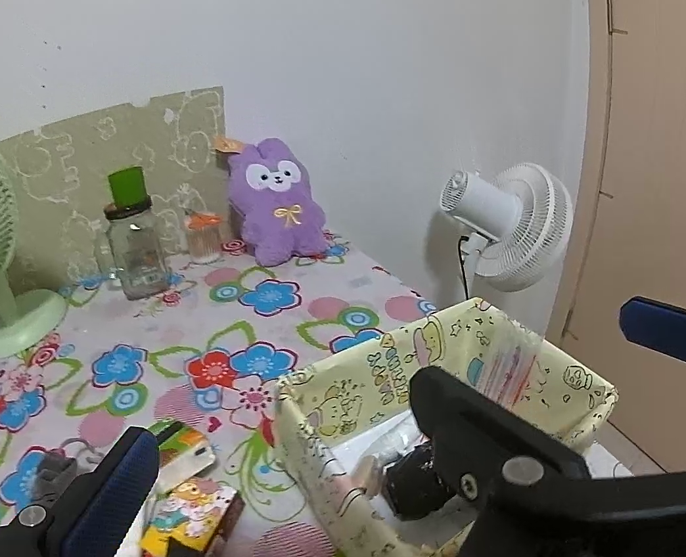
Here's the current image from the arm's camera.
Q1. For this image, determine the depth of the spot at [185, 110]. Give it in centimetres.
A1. Maybe 59.5 cm.

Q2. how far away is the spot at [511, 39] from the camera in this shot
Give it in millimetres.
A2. The camera is 824 mm from the spot at [511, 39].

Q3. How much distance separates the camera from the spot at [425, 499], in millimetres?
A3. It's about 237 mm away.

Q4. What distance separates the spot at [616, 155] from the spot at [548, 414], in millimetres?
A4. Roughly 1039 mm.

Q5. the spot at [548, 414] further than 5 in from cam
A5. yes

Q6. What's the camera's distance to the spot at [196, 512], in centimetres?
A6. Roughly 23.4 cm from the viewpoint.

